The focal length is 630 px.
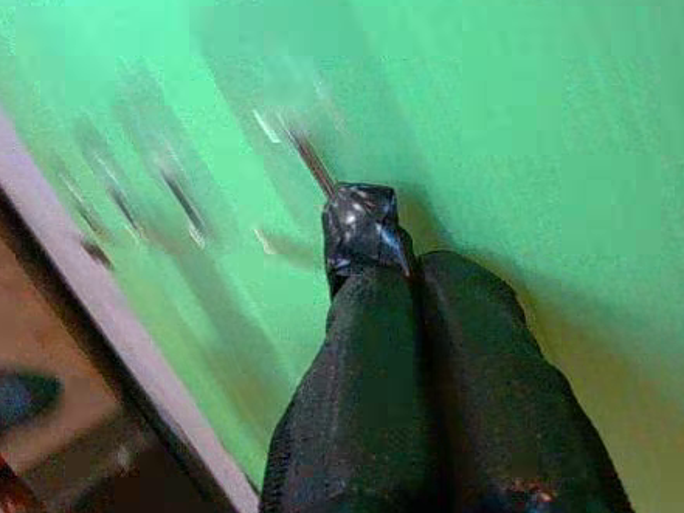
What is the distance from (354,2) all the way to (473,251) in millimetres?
42

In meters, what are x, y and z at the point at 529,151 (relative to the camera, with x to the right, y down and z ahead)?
(0.024, -0.013, 0.077)

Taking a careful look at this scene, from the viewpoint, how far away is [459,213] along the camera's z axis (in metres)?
0.10

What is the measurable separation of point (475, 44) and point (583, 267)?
1.27 inches

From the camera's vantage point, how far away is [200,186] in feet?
0.60

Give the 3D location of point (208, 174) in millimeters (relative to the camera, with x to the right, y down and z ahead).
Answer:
(-37, -23, 173)

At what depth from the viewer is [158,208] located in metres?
0.24

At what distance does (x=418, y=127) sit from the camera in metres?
0.09

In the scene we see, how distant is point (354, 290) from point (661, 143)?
47 mm

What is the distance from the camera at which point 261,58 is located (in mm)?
114

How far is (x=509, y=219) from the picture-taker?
86 mm

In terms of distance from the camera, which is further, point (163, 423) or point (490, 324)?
point (163, 423)

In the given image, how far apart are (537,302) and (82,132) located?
0.23 meters

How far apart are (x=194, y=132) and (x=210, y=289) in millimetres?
97

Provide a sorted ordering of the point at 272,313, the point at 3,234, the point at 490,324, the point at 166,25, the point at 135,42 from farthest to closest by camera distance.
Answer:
the point at 3,234 > the point at 272,313 > the point at 135,42 > the point at 166,25 > the point at 490,324

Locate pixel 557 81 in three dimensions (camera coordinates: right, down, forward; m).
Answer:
(0.024, -0.020, 0.068)

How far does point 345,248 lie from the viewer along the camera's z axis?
0.11m

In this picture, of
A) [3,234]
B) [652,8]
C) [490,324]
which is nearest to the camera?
[652,8]

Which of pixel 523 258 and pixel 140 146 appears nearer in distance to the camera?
pixel 523 258

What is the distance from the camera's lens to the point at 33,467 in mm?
875

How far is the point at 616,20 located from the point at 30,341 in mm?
920

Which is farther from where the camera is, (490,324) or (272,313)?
(272,313)

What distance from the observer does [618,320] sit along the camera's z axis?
0.08 metres
